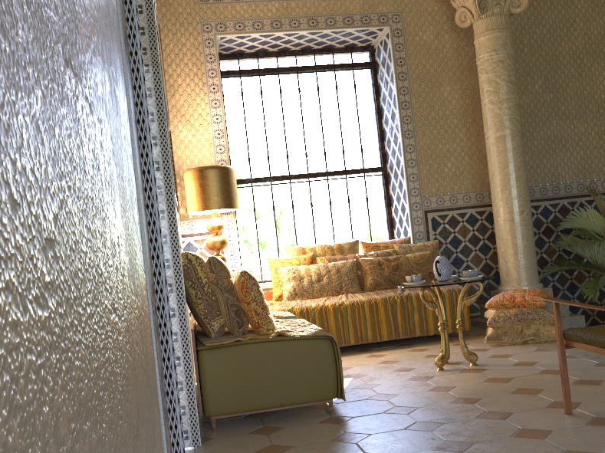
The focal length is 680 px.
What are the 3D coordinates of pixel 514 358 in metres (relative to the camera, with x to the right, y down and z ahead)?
(2.44, 1.52, 7.76)

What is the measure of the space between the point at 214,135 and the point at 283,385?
5.57 meters

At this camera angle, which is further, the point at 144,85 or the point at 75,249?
the point at 144,85

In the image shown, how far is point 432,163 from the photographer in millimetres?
11119

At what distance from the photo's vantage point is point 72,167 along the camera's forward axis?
0.77m

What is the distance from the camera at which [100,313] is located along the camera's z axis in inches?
34.0

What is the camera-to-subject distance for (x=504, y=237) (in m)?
10.4

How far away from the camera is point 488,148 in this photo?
10609 millimetres

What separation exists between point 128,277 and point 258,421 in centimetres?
503

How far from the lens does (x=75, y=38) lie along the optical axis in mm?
920

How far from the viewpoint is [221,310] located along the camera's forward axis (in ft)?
20.1

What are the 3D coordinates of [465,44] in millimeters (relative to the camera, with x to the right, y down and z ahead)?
(2685, -2997, 11322)

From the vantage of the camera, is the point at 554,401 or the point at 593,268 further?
the point at 593,268

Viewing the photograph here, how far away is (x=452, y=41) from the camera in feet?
37.1

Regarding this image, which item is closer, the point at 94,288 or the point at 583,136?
the point at 94,288

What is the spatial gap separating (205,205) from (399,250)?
3.14 metres

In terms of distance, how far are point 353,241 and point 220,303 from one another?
15.8ft

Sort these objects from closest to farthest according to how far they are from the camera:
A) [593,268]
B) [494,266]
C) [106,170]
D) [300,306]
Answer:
1. [106,170]
2. [300,306]
3. [593,268]
4. [494,266]

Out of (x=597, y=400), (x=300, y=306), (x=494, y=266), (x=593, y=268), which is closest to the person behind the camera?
(x=597, y=400)

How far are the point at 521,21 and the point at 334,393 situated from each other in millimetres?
8143

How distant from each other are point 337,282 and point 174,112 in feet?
11.9

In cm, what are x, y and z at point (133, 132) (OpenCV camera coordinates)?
(-45, -25, 181)

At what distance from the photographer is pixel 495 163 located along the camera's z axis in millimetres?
10474
